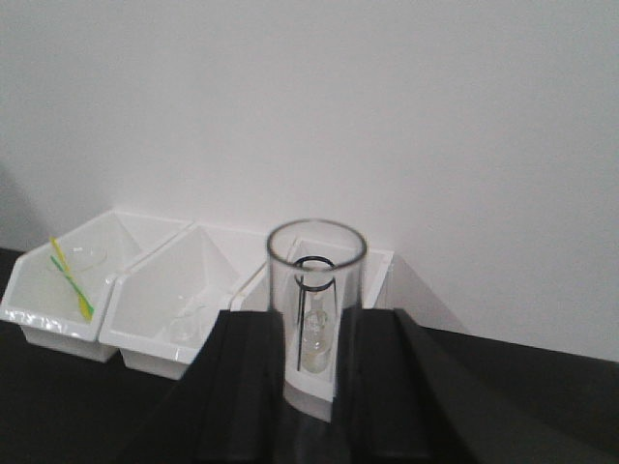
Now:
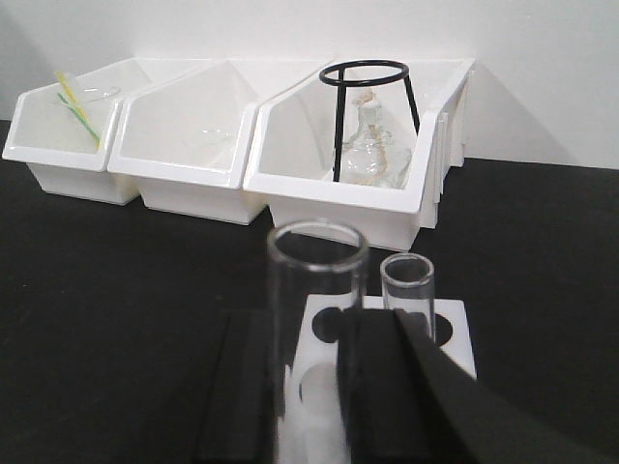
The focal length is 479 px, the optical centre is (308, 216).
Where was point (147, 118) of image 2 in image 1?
[134, 293]
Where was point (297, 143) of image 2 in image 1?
hidden
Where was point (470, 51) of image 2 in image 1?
[390, 246]
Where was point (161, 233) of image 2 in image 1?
[141, 397]
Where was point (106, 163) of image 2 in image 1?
[98, 335]
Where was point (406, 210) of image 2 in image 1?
hidden
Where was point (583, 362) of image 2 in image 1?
out of view
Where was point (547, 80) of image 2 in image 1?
[445, 273]
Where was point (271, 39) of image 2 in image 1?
[236, 215]
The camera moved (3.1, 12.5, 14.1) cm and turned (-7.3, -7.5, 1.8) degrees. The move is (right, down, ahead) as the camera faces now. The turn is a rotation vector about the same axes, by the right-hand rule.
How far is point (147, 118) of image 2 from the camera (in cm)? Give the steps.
Same point in image 1: (134, 293)
Lens distortion: small
Without the rotation = (134, 293) rotated by (7.3, 7.5, -1.8) degrees = (205, 234)
Disparity in y = 234 - 118 = 116 px
Pixels from centre = 234 - 216 = 18 px
Depth = (focal length * move down - pixels from centre * move ahead) / disparity = (479 * 12.5 - 18 * 14.1) / 116 = (5987.5 - 253.8) / 116 = 5733.7 / 116 = 49.4 cm
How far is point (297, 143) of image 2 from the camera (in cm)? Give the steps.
Same point in image 1: hidden, so can't triangulate
Depth by eye ≈ 47.7 cm
